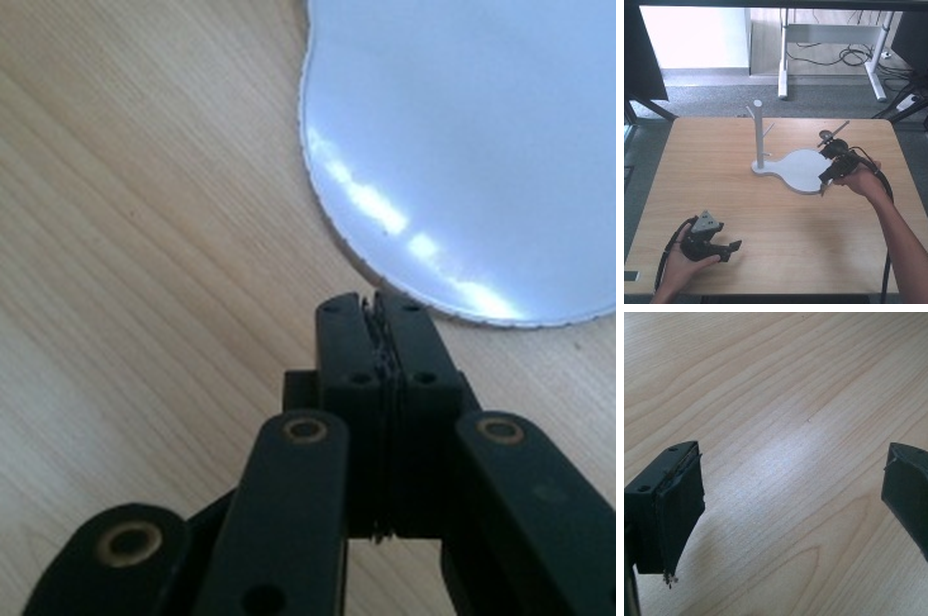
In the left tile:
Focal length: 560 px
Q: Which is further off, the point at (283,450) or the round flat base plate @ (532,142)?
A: round flat base plate @ (532,142)
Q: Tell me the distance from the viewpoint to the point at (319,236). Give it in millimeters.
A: 224
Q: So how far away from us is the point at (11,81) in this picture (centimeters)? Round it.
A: 24
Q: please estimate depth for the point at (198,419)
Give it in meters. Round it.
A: 0.22
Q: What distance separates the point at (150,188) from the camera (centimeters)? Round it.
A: 23
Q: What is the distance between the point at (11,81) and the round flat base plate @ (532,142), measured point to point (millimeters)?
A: 219
